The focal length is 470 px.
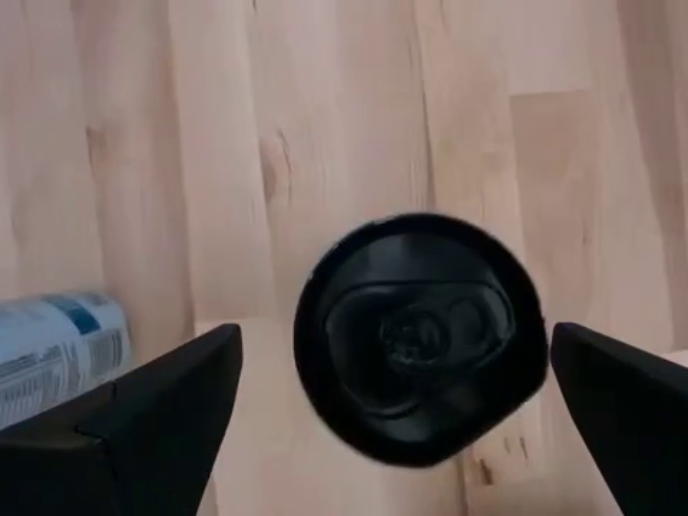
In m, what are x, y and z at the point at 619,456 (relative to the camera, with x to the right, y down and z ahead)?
(0.051, 0.037, 0.083)

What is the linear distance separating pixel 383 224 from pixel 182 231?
0.358 feet

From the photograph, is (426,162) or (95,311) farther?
(426,162)

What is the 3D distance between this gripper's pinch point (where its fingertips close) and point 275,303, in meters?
0.156

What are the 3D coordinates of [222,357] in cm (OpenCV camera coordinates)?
(-2.4, 2.0, 9.3)

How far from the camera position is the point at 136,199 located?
0.835 feet

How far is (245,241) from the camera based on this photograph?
0.836ft

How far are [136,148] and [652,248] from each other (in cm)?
29.1

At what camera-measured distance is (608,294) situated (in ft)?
0.839

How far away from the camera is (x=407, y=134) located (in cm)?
25.3

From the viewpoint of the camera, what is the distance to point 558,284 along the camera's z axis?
0.839ft

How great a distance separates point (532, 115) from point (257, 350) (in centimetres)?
19.9

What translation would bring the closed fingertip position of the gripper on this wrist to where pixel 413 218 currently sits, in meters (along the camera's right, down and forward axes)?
(0.024, -0.041, 0.146)

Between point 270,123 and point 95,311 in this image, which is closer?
point 95,311

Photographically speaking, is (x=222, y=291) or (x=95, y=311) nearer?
(x=95, y=311)

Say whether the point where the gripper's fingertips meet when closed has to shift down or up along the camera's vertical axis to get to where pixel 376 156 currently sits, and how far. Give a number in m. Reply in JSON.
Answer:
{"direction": "up", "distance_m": 0.074}

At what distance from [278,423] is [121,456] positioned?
0.206 m

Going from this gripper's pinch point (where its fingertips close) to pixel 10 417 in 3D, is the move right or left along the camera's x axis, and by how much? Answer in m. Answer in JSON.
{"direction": "left", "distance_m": 0.130}

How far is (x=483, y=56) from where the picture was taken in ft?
0.827

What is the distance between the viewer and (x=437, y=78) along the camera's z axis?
25.2cm

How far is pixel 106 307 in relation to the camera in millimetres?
239

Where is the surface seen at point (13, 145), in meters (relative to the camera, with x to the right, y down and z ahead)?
(-0.178, -0.061, 0.254)

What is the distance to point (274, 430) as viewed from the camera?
0.257m

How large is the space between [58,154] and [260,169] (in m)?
0.109

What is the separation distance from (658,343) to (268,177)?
0.238 meters
